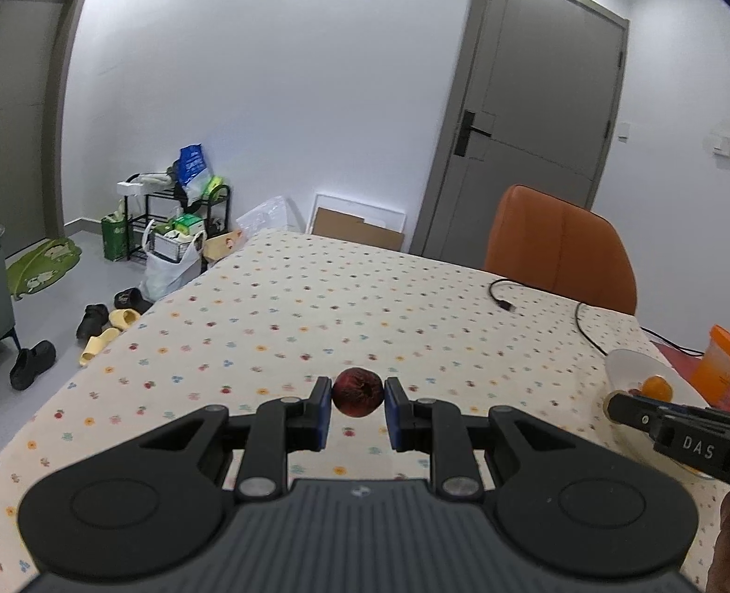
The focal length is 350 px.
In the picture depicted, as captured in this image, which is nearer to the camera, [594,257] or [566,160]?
[594,257]

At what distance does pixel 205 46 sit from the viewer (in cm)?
137.8

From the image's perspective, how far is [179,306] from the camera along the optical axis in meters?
0.294

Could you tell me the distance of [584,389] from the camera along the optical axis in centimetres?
30.4

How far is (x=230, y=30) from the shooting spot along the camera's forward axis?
1.334 metres

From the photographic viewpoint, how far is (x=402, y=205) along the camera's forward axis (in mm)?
1689

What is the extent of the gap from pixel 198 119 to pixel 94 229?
122.6cm

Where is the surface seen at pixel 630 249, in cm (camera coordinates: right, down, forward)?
(114.1, -20.9, 116.3)

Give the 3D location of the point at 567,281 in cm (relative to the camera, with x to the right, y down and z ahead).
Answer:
(47.0, -3.8, 70.9)

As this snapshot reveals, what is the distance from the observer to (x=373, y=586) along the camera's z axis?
0.118 feet

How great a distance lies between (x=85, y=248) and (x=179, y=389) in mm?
2409

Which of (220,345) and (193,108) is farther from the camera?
(193,108)

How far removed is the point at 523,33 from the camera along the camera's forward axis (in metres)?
1.201

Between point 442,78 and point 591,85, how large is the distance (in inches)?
31.63

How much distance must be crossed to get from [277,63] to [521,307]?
1.660m

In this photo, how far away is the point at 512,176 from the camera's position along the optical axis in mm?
1533

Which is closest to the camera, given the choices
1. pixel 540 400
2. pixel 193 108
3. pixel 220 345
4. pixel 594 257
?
pixel 220 345

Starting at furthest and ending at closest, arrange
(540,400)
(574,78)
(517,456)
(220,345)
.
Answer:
1. (574,78)
2. (540,400)
3. (220,345)
4. (517,456)

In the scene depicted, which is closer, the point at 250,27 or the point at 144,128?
the point at 250,27

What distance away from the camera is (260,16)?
1.295 metres

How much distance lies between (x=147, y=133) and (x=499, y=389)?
87.29 inches

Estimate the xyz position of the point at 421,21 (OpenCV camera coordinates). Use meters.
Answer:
(0.275, -1.314, 1.261)

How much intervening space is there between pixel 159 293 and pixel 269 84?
46.28 inches
